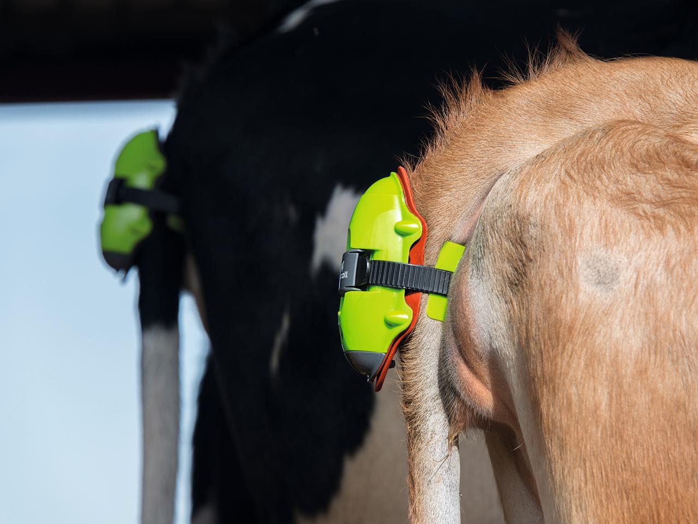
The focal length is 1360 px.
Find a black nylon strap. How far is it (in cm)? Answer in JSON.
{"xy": [408, 277], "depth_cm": 99.2}
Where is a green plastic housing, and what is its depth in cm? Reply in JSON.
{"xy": [385, 244], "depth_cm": 100.5}
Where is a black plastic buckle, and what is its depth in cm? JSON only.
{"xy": [353, 271], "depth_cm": 101.7}
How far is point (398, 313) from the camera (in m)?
0.995
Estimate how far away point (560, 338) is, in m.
0.842
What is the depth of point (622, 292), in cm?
82.7
